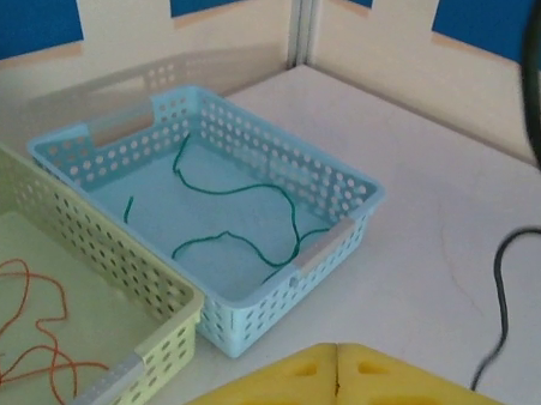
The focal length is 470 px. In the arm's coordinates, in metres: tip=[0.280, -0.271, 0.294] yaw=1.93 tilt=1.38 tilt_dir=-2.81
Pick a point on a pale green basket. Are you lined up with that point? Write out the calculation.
Pale green basket: pixel (90, 224)
Going straight down, the gripper lands: below the picture
Error right in the picture: about -0.185 m
Error up in the picture: about 0.252 m
Picture right, in the arm's axes = (cos(yaw), sin(yaw)) = (cos(1.93), sin(1.93)) = (-0.352, 0.936)
Picture up, in the arm's axes = (-sin(yaw), cos(yaw)) = (-0.936, -0.352)
Move = error right * picture right + error up * picture up = -0.185 * (-0.352, 0.936) + 0.252 * (-0.936, -0.352) = (-0.171, -0.262) m
New position = tip + move = (0.280, -0.271) + (-0.171, -0.262) = (0.109, -0.533) m
Length of the move = sqrt((-0.171)^2 + (-0.262)^2) = 0.313 m
Lined up (within 0.02 m)? 0.313 >= 0.02, so no
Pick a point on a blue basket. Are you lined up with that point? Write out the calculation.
Blue basket: pixel (294, 152)
Going straight down, the gripper lands: below the picture
Error right in the picture: about -0.019 m
Error up in the picture: about 0.388 m
Picture right, in the arm's axes = (cos(yaw), sin(yaw)) = (cos(1.93), sin(1.93)) = (-0.352, 0.936)
Picture up, in the arm's axes = (-sin(yaw), cos(yaw)) = (-0.936, -0.352)
Move = error right * picture right + error up * picture up = -0.019 * (-0.352, 0.936) + 0.388 * (-0.936, -0.352) = (-0.356, -0.154) m
New position = tip + move = (0.280, -0.271) + (-0.356, -0.154) = (-0.076, -0.425) m
Length of the move = sqrt((-0.356)^2 + (-0.154)^2) = 0.388 m
Lined up (within 0.02 m)? 0.388 >= 0.02, so no
